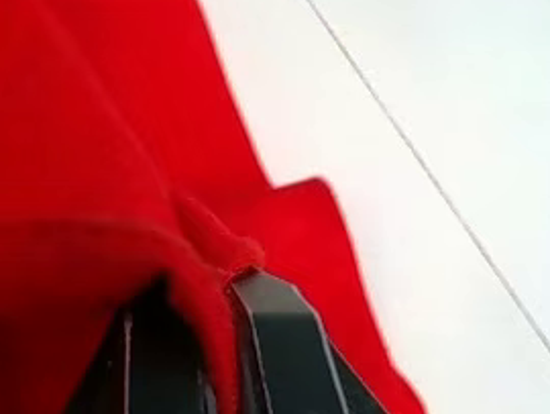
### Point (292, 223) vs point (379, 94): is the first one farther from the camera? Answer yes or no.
no

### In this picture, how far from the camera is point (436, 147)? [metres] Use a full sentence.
Point (436, 147) has a depth from the camera of 0.218 meters.

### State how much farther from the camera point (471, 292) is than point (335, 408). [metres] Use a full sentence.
The additional distance from the camera to point (471, 292), beyond point (335, 408), is 0.127 meters.

